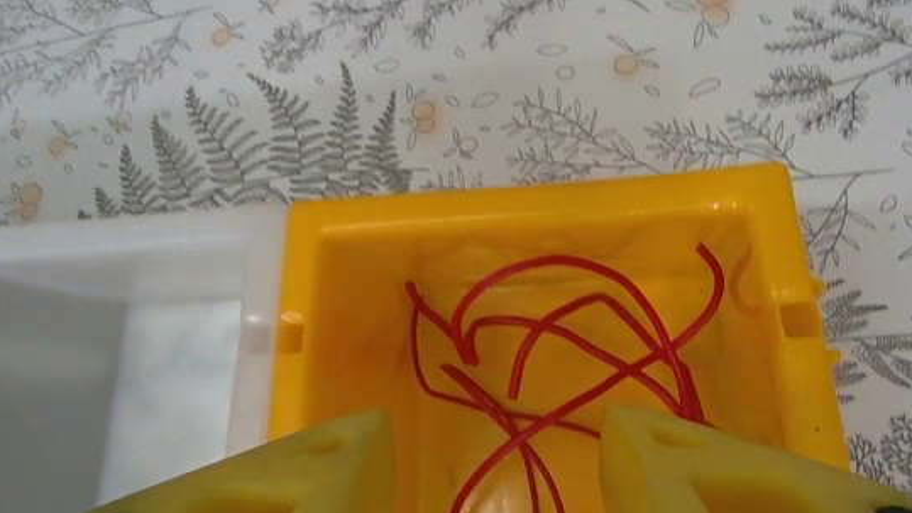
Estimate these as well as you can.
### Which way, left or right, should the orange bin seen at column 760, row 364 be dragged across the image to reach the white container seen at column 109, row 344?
left

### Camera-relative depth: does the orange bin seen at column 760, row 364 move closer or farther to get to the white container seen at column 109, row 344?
farther

